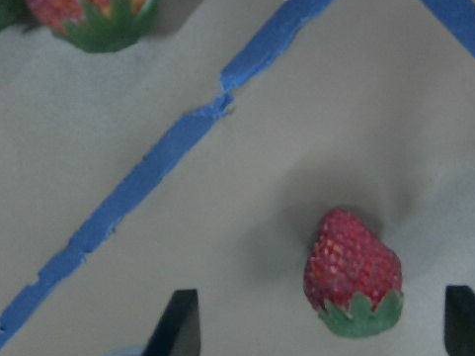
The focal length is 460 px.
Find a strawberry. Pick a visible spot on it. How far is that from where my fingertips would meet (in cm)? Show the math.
Where the fingertips would meet: at (319, 303), depth ≈ 16.0 cm
Strawberry: at (353, 277), depth ≈ 13.7 cm
Forward = object depth − fingertip depth = 13.7 − 16.0 = -2.3 cm
Right of the fingertips ≈ 0.8 cm
Down from the fingertips ≈ -1.6 cm
Straight-line distance = √(forward² + right² + down²) = √((-2.3)² + 0.8² + (-1.6)²) = 2.9 cm
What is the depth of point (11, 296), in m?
0.18
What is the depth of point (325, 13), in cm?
13.2
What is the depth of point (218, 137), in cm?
14.9
